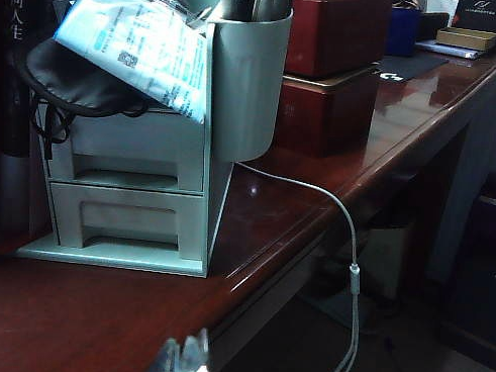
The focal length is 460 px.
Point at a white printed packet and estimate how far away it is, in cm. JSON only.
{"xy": [123, 27], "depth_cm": 28.7}
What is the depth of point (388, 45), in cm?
107.4
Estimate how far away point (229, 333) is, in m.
0.338
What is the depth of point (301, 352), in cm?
123.8
